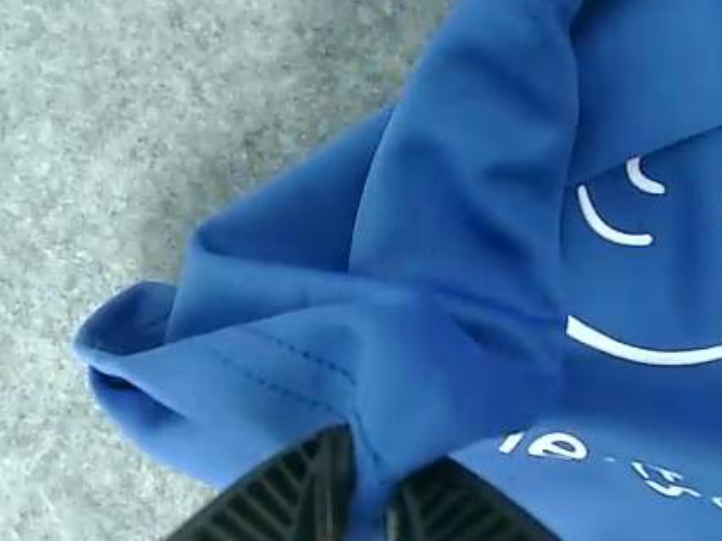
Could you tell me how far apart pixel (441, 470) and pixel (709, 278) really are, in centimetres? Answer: 8.3 centimetres.
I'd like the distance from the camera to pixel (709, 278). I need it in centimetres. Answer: 16.3 centimetres.
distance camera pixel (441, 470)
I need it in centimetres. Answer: 11.8 centimetres.
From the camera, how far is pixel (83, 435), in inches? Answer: 8.5 inches.
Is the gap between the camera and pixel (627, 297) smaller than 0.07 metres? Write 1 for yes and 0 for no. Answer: 0
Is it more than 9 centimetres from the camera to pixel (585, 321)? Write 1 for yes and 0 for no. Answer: 1
